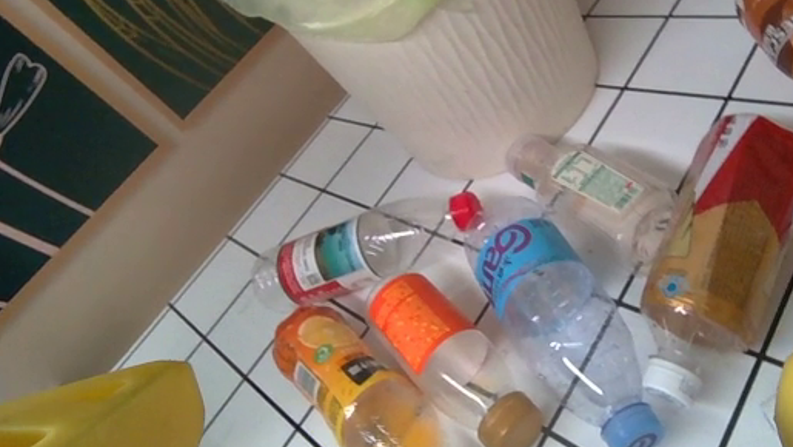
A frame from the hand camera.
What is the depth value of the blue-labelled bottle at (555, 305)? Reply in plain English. Approximately 38.3 cm.
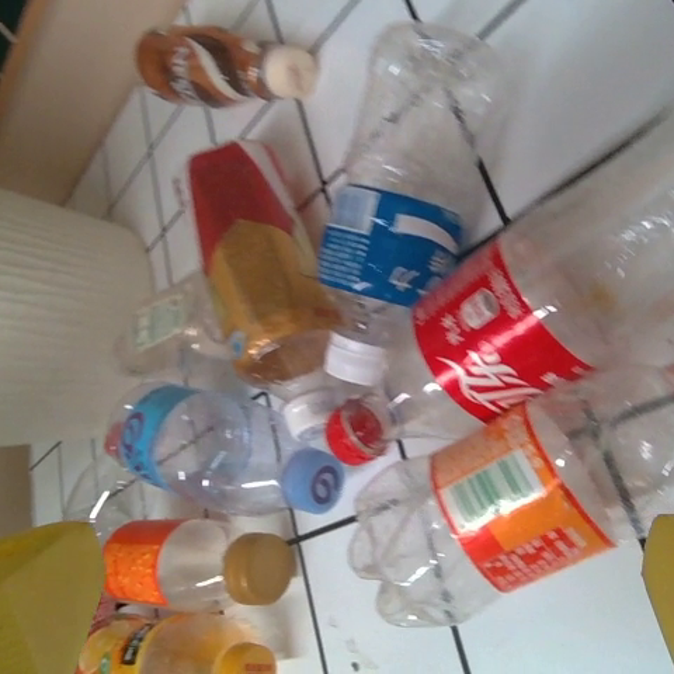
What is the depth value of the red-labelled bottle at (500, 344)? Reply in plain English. Approximately 19.1 cm.
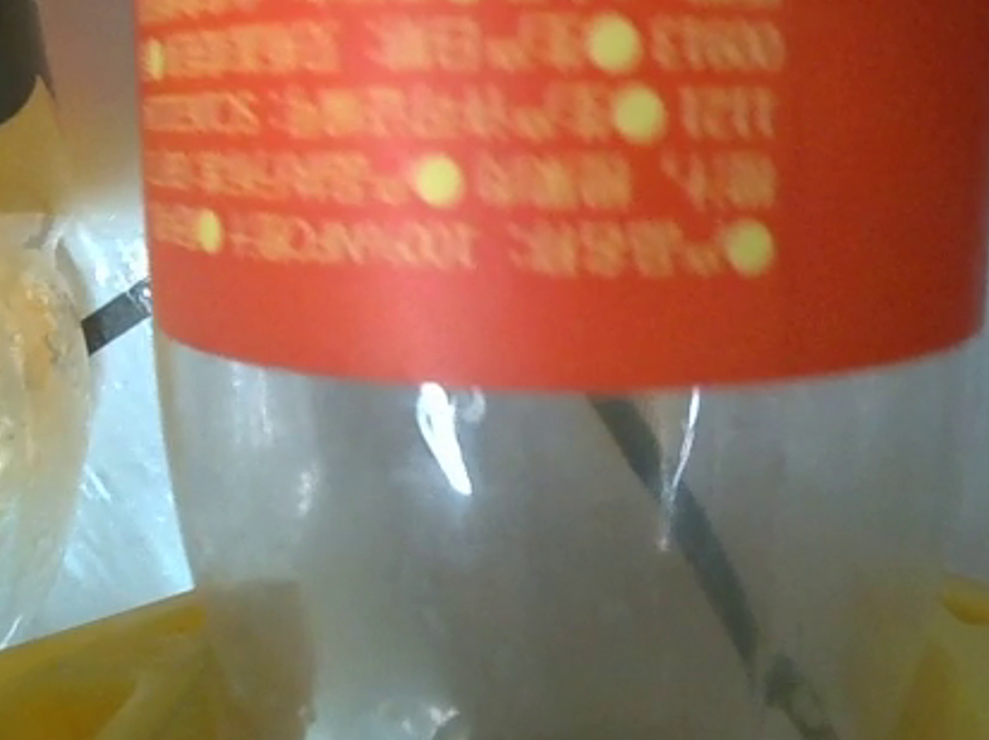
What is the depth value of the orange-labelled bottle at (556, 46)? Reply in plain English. Approximately 4.6 cm.
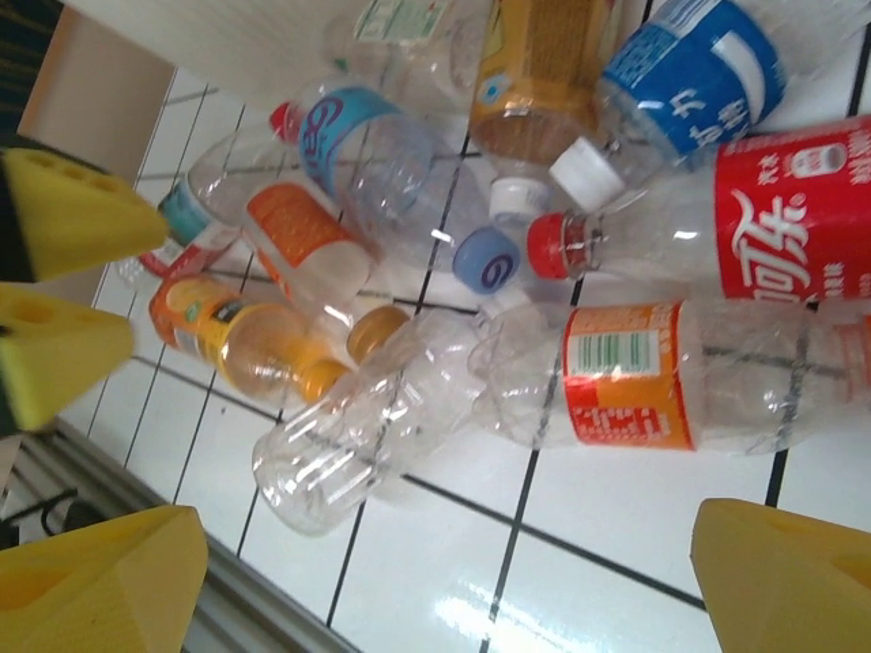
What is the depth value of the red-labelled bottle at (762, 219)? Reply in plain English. Approximately 17.4 cm.
